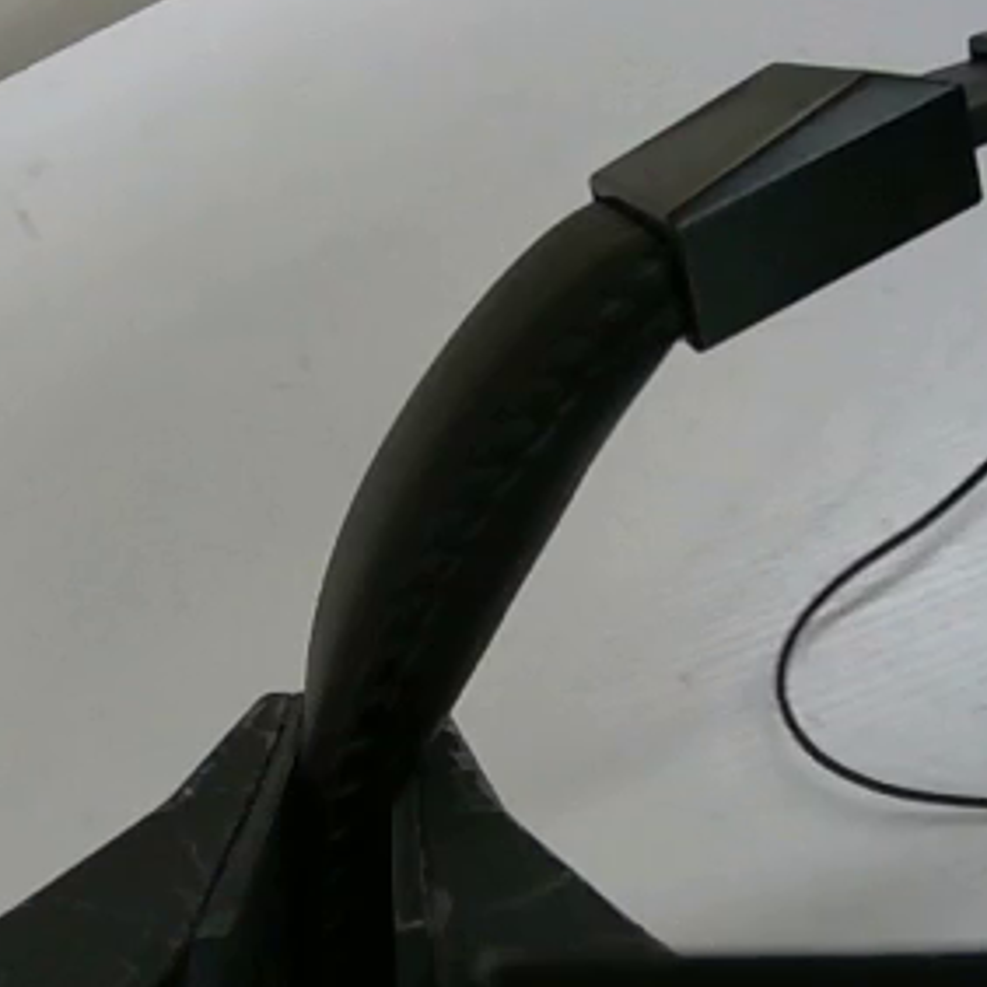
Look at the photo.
### Pulling the slider toward the side edge of the photo it's farthest from: right or left?
1. right 2. left
2

### After applying np.flipud to the image, which would appear lower, the padded headband or the slider?
1. the padded headband 2. the slider
2

### Looking from the camera, where would a wedge on the padded headband stop it from drifting sideways into the slider, right or left?
1. left 2. right
2

### In a top-to-bottom list of what's in the photo, would the slider be placed ahead of the padded headband?
1. yes 2. no
1

